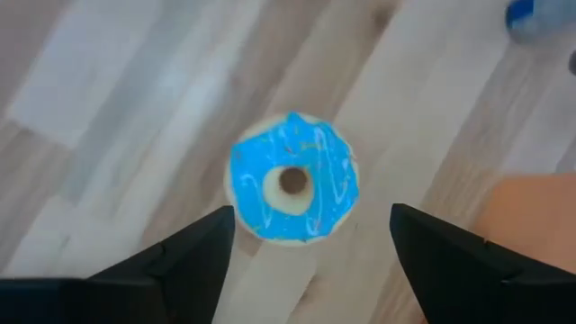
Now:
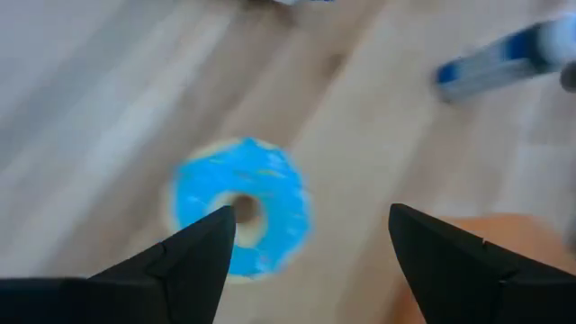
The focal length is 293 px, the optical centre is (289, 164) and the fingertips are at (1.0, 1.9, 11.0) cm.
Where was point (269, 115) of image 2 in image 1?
[313, 85]
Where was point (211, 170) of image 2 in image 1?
[259, 149]
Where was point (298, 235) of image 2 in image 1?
[346, 203]
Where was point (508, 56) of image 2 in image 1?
out of view
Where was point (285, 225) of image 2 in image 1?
[333, 193]
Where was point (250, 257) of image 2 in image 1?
[302, 224]
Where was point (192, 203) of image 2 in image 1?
[245, 180]
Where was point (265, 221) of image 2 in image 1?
[313, 191]
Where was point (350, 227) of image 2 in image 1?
[403, 190]
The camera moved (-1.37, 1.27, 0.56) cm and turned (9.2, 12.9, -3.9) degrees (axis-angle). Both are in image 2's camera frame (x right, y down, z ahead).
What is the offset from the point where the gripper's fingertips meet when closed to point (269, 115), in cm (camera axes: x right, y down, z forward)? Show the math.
Match in image 1: (313, 85)
Lens distortion: small
Without the rotation = (313, 85) rotated by (-9.2, -12.9, 3.9) degrees = (251, 133)
Disparity in x = 251 − 269 = -18 px
Pixels from centre = 251 − 289 = -38 px
Depth = (focal length × move right − pixels from centre × move ahead) / disparity = (293 × (-1.37) − (-38) × 0.56) / (-18) = (-401.41 − (-21.28)) / (-18) = -380.13 / (-18) = 21.1 cm
Right of the camera = (x − centre x) × depth / focal length = (269 − 289) × 21.1 / 293 = -1.4 cm
Down from the camera = (y − centre y) × depth / focal length = (115 − 164) × 21.1 / 293 = -3.5 cm
Offset = (right, down, depth) − fingertips = (-1.4, -3.5, 21.1) − (1.0, 1.9, 11.0) = (-2.4, -5.4, 10.1) cm
Between the fingers? no
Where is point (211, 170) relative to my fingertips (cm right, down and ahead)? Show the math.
Match in image 1: (259, 149)
Lens distortion: small
Without the rotation = (259, 149) rotated by (-9.2, -12.9, 3.9) degrees = (189, 192)
Disparity in x = 189 − 211 = -22 px
Pixels from centre = 189 − 289 = -100 px
Depth = (focal length × move right − pixels from centre × move ahead) / disparity = (293 × (-1.37) − (-100) × 0.56) / (-22) = (-401.41 − (-56)) / (-22) = -345.41 / (-22) = 15.7 cm
Right of the camera = (x − centre x) × depth / focal length = (211 − 289) × 15.7 / 293 = -4.2 cm
Down from the camera = (y − centre y) × depth / focal length = (170 − 164) × 15.7 / 293 = 0.3 cm
Offset = (right, down, depth) − fingertips = (-4.2, 0.3, 15.7) − (1.0, 1.9, 11.0) = (-5.2, -1.6, 4.7) cm
Between the fingers? no
